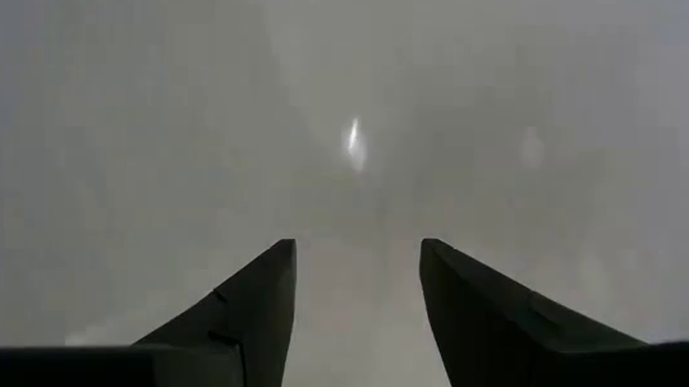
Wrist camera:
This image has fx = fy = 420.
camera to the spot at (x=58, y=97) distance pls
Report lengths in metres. About 0.195 metres from the camera.
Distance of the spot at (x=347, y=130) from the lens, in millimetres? Somewhere near 170 millimetres.
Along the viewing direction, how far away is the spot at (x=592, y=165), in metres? Maybe 0.154 metres.
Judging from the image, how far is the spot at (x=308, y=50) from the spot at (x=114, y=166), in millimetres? 107 millimetres or so.
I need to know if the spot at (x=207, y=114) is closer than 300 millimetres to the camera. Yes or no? Yes.
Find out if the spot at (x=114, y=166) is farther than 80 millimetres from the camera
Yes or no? Yes.
